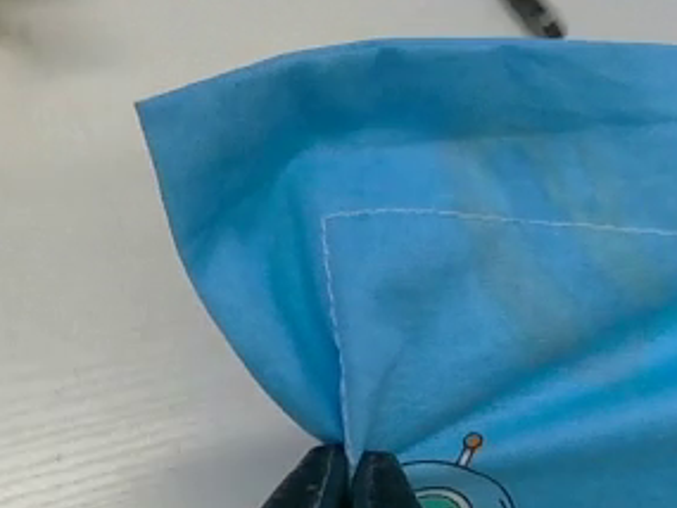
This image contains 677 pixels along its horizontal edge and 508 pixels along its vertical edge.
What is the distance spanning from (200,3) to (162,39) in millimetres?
23

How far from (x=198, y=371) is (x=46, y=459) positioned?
2.40 inches

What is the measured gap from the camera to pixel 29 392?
32.6 centimetres

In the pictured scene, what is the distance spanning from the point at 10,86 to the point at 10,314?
0.089 metres

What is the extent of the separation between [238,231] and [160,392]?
0.204 m

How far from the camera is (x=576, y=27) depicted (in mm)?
435

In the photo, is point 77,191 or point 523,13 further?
point 523,13

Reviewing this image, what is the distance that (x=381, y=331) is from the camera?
14.5 centimetres

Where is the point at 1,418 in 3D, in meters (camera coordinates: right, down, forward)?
(-0.116, 0.057, 0.321)

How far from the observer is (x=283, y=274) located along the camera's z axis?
0.144 metres

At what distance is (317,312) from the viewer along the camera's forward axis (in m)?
0.144

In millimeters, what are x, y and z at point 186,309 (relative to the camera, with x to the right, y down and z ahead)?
(-56, 21, 349)

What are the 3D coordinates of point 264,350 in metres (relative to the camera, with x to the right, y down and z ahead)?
(-0.011, 0.015, 0.143)

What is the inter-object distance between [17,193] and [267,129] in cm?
23.3

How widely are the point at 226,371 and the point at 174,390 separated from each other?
0.067ft

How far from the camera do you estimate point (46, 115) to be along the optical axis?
1.187 feet

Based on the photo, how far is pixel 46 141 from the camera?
358 mm

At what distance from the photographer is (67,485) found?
12.54 inches

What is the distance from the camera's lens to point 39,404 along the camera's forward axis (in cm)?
32.6
